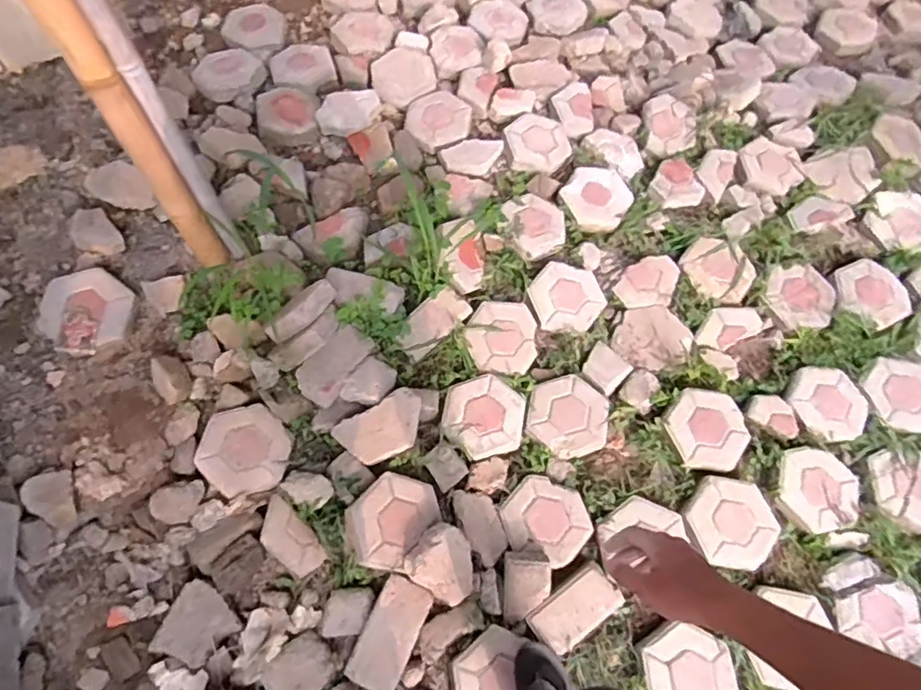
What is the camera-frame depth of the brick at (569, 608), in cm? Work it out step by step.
Edge pixels: (540, 640), (609, 580)
Physical size across the view ≈ 20.5 cm
Size in pixels = √((609 − 540)² + (640 − 580)²) = 91 px
Focal length ≈ 560 px
Distance from the camera = focal length × physical size / size in pixels = 560 × 20.5 / 91 = 126.2 cm
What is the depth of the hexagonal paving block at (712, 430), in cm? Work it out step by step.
Edge pixels: (665, 430), (748, 430)
Physical size across the view ≈ 20.6 cm
Size in pixels = 748 − 665 = 83 px
Distance from the camera = focal length × physical size / size in pixels = 560 × 20.6 / 83 = 139.0 cm
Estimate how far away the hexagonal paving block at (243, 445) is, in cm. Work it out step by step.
Edge pixels: (195, 451), (291, 451)
Physical size across the view ≈ 22.2 cm
Size in pixels = 291 − 195 = 96 px
Distance from the camera = focal length × physical size / size in pixels = 560 × 22.2 / 96 = 129.5 cm
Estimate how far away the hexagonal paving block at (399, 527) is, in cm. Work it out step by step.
Edge pixels: (426, 483), (358, 564)
Physical size across the view ≈ 23.9 cm
Size in pixels = √((426 − 358)² + (564 − 483)²) = 106 px
Distance from the camera = focal length × physical size / size in pixels = 560 × 23.9 / 106 = 126.3 cm
